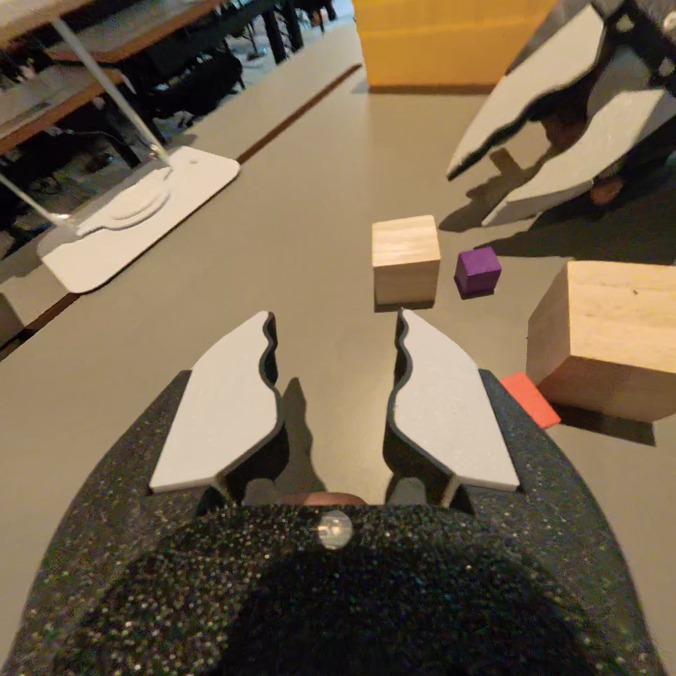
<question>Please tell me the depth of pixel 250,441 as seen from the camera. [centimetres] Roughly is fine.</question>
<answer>7 cm.</answer>
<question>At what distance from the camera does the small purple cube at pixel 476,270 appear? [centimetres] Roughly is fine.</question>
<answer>17 cm.</answer>
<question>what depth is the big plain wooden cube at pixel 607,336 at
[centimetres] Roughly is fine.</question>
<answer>11 cm.</answer>
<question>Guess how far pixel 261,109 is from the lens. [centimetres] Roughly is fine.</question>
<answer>41 cm.</answer>
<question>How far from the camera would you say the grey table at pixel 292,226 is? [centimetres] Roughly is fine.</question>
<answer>26 cm.</answer>
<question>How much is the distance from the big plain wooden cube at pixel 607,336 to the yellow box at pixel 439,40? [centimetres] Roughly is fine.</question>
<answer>37 cm.</answer>
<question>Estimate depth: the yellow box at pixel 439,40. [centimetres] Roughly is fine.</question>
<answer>30 cm.</answer>
